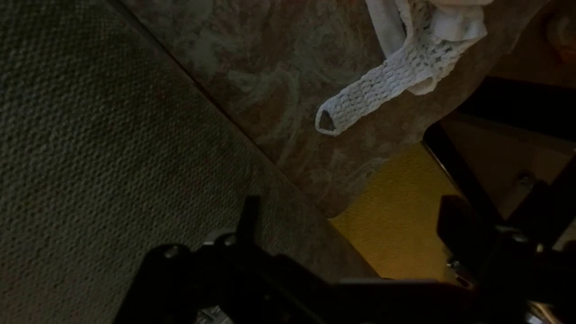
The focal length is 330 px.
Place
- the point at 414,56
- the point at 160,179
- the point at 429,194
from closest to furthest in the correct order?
the point at 160,179, the point at 414,56, the point at 429,194

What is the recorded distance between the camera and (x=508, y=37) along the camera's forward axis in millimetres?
459

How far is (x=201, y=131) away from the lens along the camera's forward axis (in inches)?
8.23

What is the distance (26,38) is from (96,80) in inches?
1.15

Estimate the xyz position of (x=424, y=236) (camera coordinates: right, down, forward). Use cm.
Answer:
(59.4, 31.7, 146.6)

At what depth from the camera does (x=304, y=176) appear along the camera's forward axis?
39.1cm

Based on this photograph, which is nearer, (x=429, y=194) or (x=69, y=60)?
(x=69, y=60)

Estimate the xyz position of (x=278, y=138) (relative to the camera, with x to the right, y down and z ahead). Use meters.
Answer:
(-0.013, -0.028, 0.353)

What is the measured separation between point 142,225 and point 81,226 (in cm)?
2.7

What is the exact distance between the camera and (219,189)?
8.24 inches

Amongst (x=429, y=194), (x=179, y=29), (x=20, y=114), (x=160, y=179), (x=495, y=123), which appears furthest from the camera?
(x=429, y=194)

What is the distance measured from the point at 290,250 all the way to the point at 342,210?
0.200 metres

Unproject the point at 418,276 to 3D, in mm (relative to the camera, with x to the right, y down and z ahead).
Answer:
(615, 534, 1581)

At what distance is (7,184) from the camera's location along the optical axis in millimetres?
139

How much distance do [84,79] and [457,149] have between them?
4.267ft

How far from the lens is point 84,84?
15.3 cm

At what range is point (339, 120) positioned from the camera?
37.6cm

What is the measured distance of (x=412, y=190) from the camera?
1.312m

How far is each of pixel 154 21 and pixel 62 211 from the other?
0.575ft

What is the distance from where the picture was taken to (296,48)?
328mm

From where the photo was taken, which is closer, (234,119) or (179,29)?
(179,29)

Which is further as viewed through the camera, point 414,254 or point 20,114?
point 414,254

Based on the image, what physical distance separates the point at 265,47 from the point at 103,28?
163mm
